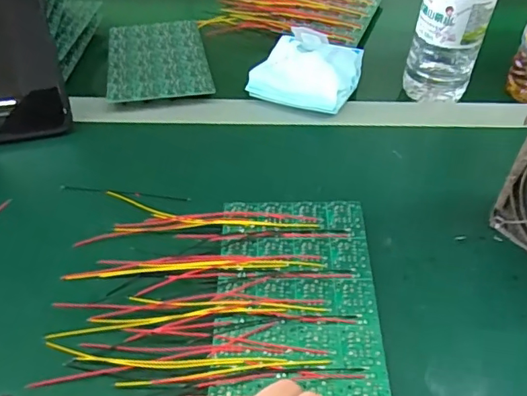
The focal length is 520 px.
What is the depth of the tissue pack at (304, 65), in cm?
50.7
